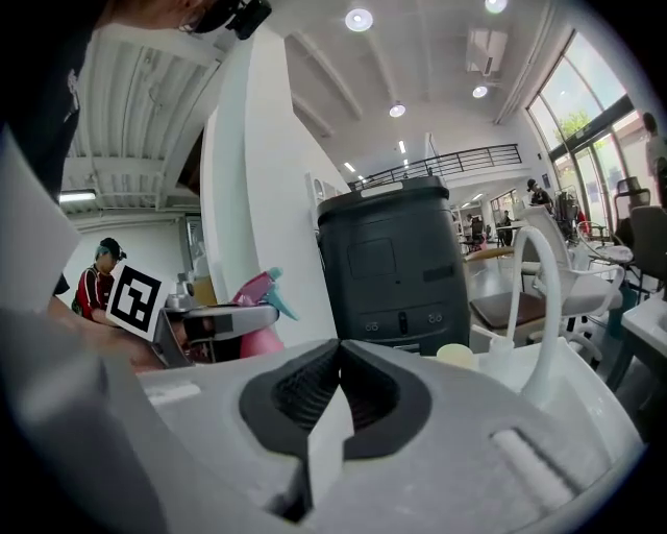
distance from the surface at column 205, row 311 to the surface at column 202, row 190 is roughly 142.1 centimetres
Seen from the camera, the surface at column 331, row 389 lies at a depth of 9.3 centimetres.
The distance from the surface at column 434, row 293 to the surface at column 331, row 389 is 53.1 centimetres.
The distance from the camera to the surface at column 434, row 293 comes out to 49.5 centimetres.
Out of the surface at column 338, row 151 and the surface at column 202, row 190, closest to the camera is the surface at column 202, row 190.
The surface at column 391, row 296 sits 52.9 centimetres from the camera.
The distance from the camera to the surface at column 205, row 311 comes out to 12.7 centimetres.
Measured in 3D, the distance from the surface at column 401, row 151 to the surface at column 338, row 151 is 238.8 centimetres.
